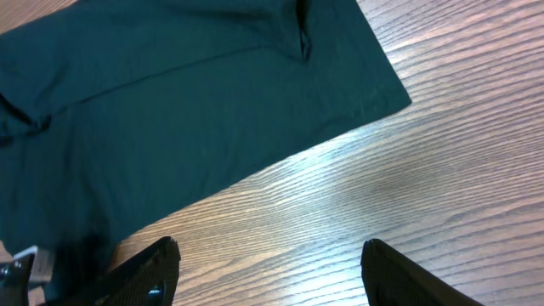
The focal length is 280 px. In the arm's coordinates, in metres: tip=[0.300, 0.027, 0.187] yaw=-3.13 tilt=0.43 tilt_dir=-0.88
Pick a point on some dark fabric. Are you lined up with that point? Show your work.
Dark fabric: at (167, 93)
Spot straight below the gripper: (323, 168)
Error right in the picture: about -0.189 m
Error up in the picture: about 0.081 m
Picture right, in the arm's axes = (cos(yaw), sin(yaw)) = (cos(-3.13), sin(-3.13)) = (-1.000, -0.012)
Picture up, in the arm's axes = (-sin(yaw), cos(yaw)) = (0.012, -1.000)
Move = error right * picture right + error up * picture up = -0.189 * (-1.000, -0.012) + 0.081 * (0.012, -1.000) = (0.190, -0.079) m
Goal = tip + move = (0.300, 0.027) + (0.190, -0.079) = (0.490, -0.052) m
Length of the move = sqrt(0.190^2 + (-0.079)^2) = 0.206 m
Lined up (within 0.02 m)? 0.206 >= 0.02, so no
